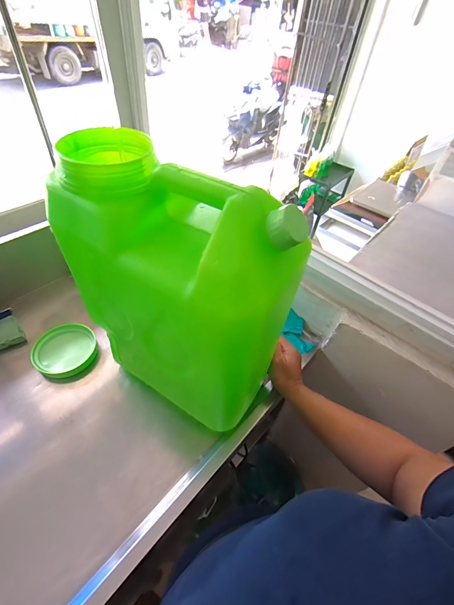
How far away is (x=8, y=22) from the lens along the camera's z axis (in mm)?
402

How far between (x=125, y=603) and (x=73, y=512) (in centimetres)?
42.4

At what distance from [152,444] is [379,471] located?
355 mm

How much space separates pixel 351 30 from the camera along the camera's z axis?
6.328 ft

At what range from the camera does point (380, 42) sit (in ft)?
6.141

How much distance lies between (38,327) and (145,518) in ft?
1.526

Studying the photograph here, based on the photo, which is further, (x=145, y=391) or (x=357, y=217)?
(x=357, y=217)

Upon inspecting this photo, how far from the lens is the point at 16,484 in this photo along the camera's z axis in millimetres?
468

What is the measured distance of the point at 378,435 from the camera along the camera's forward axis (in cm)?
42.7

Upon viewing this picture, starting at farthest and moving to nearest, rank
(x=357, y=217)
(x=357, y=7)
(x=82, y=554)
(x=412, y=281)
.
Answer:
(x=357, y=7)
(x=357, y=217)
(x=412, y=281)
(x=82, y=554)

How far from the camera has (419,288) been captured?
827 millimetres

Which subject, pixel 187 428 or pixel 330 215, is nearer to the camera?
pixel 187 428

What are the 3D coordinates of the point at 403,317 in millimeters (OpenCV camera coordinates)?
(327, 28, 543)

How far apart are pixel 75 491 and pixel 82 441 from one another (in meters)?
0.074

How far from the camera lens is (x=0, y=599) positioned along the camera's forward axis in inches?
15.38

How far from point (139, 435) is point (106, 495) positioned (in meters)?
0.096

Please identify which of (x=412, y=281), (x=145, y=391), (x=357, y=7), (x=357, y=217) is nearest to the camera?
(x=145, y=391)

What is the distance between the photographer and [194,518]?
80.3cm

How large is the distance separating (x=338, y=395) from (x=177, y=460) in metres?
0.391

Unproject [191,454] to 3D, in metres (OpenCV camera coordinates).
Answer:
(-0.062, 0.261, 0.505)

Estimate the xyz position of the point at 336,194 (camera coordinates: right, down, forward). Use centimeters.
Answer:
(98.0, -96.6, 262.0)

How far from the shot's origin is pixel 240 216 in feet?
0.886

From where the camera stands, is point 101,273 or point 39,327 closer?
point 101,273
